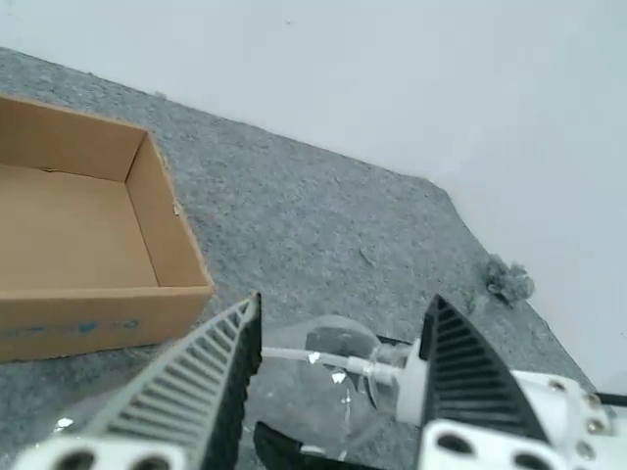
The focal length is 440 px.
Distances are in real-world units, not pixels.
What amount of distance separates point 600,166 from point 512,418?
72.7cm

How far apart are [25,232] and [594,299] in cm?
71.6

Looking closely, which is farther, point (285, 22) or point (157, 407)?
point (285, 22)

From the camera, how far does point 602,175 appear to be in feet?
2.174

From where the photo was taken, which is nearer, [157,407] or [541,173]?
[157,407]

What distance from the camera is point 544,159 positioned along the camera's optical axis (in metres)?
0.730

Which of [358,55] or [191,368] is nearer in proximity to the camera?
[191,368]

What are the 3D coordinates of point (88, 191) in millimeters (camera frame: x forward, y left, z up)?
(379, 190, 42)

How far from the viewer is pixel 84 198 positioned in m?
0.371

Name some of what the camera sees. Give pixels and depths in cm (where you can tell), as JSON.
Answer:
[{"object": "clear bottle", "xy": [333, 354]}, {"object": "white wall", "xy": [392, 78], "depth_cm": 67.0}]

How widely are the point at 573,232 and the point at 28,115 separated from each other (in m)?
0.713

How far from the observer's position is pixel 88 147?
14.49 inches

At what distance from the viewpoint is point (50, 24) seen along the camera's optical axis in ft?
1.464

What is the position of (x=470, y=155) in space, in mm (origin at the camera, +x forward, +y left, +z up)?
(836, -299, 162)

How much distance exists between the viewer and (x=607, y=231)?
65.0cm

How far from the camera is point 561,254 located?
0.695 m

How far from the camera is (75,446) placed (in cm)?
7.1

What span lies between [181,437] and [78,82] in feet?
1.667
